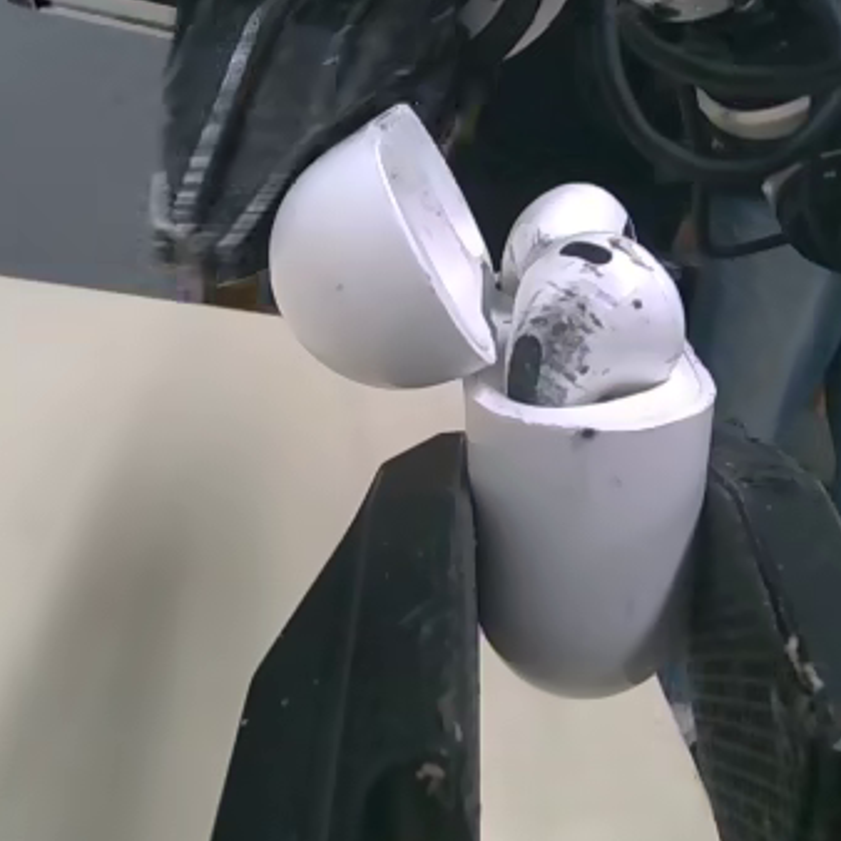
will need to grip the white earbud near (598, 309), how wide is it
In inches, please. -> 0.5 inches
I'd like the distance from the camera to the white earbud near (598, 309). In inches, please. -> 2.9 inches
